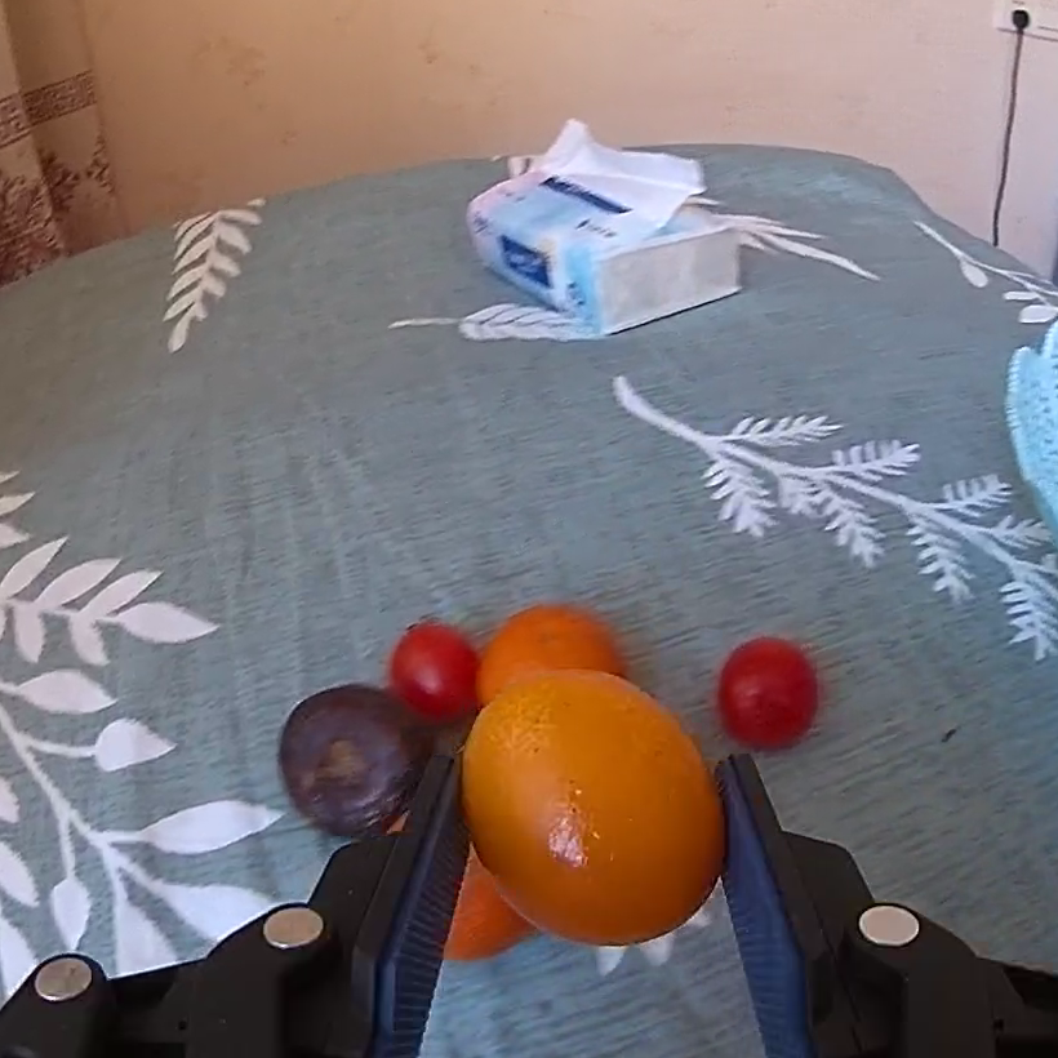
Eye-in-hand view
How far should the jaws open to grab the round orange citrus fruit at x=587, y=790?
1.4 inches
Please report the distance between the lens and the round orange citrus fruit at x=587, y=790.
4.1 inches
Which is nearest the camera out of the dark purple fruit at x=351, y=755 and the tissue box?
the dark purple fruit
